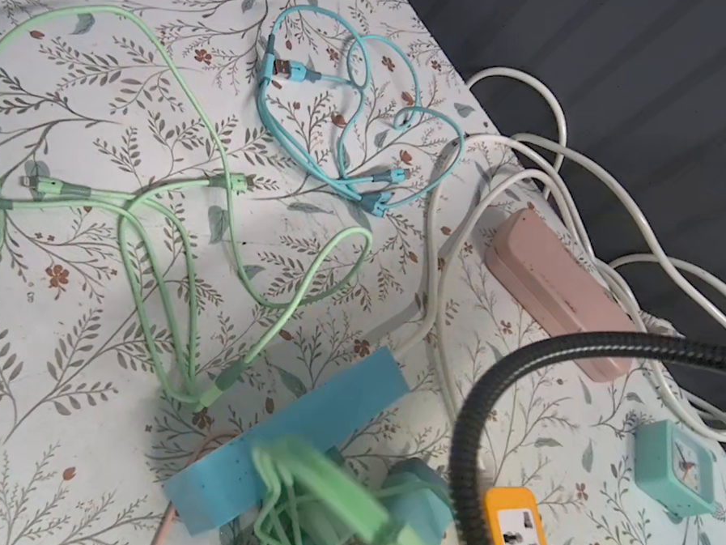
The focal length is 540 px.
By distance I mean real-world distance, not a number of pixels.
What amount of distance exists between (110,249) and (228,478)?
156mm

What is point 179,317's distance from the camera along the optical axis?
324 mm

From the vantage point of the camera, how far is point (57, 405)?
25.8 centimetres

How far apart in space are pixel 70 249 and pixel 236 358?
11.8 centimetres

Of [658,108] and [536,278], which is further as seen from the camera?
[658,108]

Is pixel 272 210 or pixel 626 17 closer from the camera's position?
pixel 272 210

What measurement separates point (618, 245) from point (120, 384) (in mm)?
574

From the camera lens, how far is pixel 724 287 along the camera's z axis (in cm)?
63.7

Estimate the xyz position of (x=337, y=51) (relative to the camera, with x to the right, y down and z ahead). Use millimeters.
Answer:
(-30, -192, 543)

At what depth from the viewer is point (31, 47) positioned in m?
0.343

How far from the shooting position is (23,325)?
265mm

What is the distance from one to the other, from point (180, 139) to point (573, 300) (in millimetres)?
368

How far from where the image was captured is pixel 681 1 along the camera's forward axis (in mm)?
588

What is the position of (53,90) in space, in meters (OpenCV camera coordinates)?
(-0.204, -0.112, 0.339)

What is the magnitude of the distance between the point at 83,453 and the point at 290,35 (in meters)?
0.392

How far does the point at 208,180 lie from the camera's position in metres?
0.376

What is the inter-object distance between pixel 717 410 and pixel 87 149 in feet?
2.249

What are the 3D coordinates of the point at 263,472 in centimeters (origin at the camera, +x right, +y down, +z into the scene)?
(-4.9, 9.2, 25.5)

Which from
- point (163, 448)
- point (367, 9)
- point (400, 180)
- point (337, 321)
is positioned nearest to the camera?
point (163, 448)

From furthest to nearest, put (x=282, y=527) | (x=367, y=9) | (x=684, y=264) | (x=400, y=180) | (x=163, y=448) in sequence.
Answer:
(x=684, y=264), (x=367, y=9), (x=400, y=180), (x=163, y=448), (x=282, y=527)

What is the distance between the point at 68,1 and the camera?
37.7cm

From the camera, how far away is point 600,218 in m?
0.677

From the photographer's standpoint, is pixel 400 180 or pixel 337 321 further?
pixel 400 180
